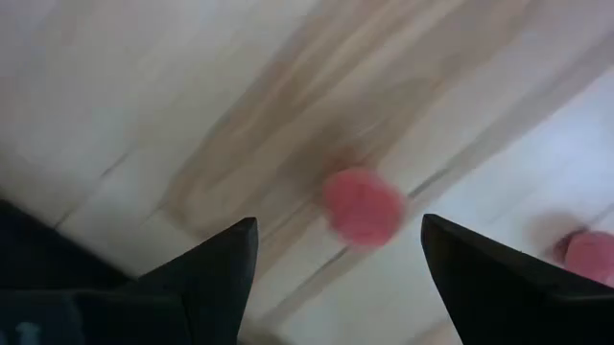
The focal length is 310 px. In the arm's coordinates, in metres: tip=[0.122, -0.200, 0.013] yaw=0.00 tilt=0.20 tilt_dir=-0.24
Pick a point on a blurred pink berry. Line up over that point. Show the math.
Blurred pink berry: pixel (363, 205)
Where the gripper would land: (330, 212)
Error right in the image ≈ 0.012 m
Error up in the image ≈ 0.005 m
Image right, in the arm's axes = (cos(yaw), sin(yaw)) = (cos(0.00), sin(0.00)) = (1.000, 0.000)
Image up, in the arm's axes = (-sin(yaw), cos(yaw)) = (0.000, 1.000)
Move = error right · image right + error up · image up = 0.012 · (1.000, 0.000) + 0.005 · (0.000, 1.000) = (0.012, 0.005) m
Goal = tip + move = (0.122, -0.200) + (0.012, 0.005) = (0.134, -0.195) m
Distance to move = √(0.012² + 0.005²) = 0.013 m
Lined up already (within 0.02 m)? 0.013 < 0.02, so yes
